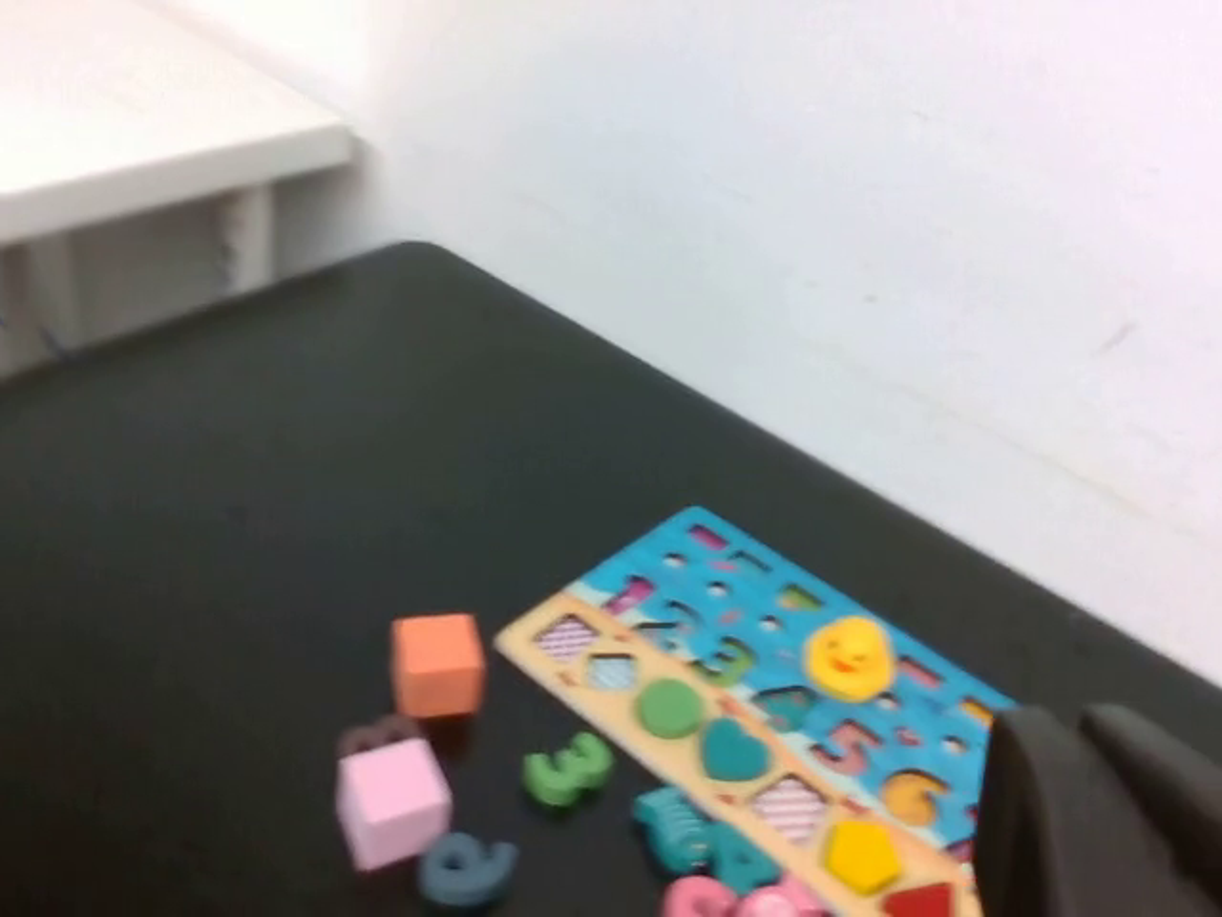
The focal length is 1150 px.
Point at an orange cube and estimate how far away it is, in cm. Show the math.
Pixel: (436, 661)
Edge pixels: (438, 616), (438, 717)
Apparent size = 717 - 616 = 101 px
True size ≈ 5.0 cm
Distance = focal length × true size / apparent size = 1150 × 5.0 / 101 = 56.9 cm
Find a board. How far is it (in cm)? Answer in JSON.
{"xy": [659, 547], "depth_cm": 70.9}
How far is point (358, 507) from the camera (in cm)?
70.2
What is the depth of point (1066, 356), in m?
0.684
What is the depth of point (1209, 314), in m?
0.624
